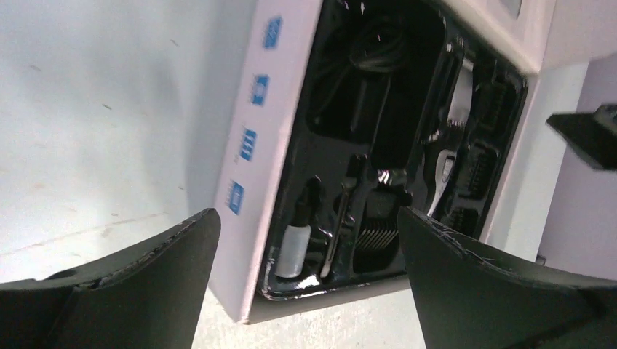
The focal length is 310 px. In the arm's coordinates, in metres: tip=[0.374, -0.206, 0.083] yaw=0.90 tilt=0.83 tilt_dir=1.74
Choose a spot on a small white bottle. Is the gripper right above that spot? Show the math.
Small white bottle: pixel (296, 236)
Spot straight below the gripper: (287, 203)
Error right in the image ≈ 0.006 m
Error up in the image ≈ -0.022 m
Image right, in the arm's axes = (cos(yaw), sin(yaw)) = (cos(0.90), sin(0.90)) = (0.622, 0.783)
Image up, in the arm's axes = (-sin(yaw), cos(yaw)) = (-0.783, 0.622)
Move = error right · image right + error up · image up = 0.006 · (0.622, 0.783) + (-0.022) · (-0.783, 0.622) = (0.021, -0.009) m
Target = tip + move = (0.374, -0.206) + (0.021, -0.009) = (0.395, -0.215) m
Length of the move = √(0.021² + (-0.009)²) = 0.023 m
Lined up (within 0.02 m)? 0.023 ≥ 0.02, so no
